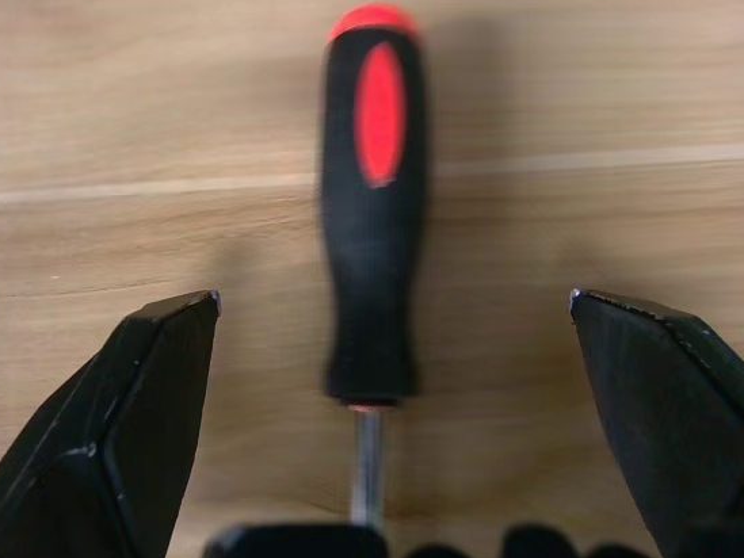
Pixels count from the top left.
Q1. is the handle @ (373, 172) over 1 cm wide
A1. Yes.

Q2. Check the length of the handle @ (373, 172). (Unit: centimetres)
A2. around 8.6 cm

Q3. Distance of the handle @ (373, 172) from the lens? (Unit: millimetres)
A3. 109 mm or so.

